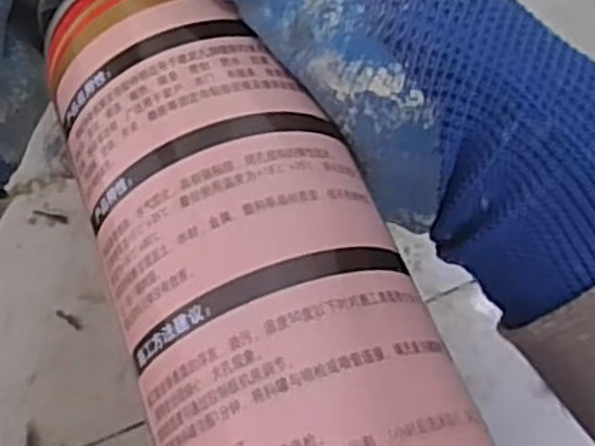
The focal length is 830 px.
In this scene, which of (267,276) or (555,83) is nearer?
(267,276)

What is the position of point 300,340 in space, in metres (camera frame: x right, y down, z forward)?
(0.000, 0.021, 0.154)

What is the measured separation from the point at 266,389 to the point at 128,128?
0.07 m

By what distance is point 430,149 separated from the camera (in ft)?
0.62

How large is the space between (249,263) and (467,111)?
6.1cm

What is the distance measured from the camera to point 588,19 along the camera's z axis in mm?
547

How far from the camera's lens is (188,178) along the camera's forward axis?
0.17 m

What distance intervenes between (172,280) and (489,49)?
0.08 m

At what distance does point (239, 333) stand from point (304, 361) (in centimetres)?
1.3

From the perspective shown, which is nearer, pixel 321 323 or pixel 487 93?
pixel 321 323

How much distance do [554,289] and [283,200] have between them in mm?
74

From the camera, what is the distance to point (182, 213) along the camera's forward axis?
0.548 feet

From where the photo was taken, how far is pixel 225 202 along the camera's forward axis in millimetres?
166

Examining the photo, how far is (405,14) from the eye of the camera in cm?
17.4

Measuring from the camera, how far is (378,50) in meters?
0.17

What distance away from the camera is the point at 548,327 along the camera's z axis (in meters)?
0.20

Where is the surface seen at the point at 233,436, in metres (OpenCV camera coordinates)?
(-0.012, 0.038, 0.151)

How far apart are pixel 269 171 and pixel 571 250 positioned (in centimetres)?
7.3

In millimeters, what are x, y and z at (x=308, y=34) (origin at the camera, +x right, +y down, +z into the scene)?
(2, -40, 176)

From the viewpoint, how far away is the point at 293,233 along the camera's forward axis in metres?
0.16
